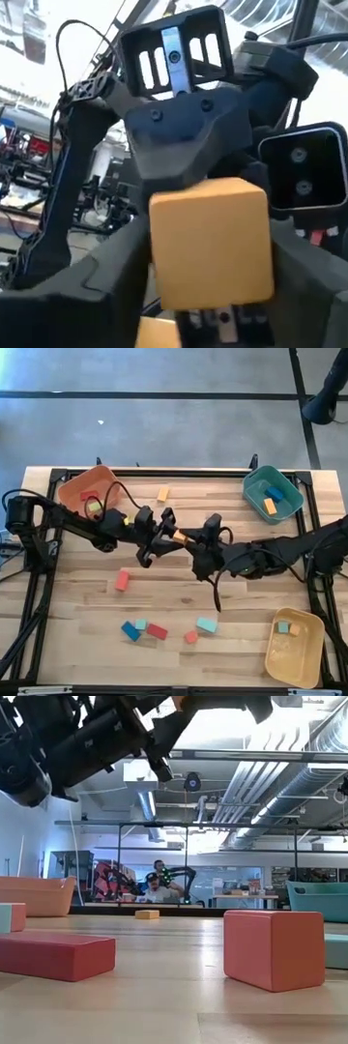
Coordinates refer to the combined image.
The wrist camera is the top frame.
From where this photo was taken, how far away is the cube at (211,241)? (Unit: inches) 3.3 in.
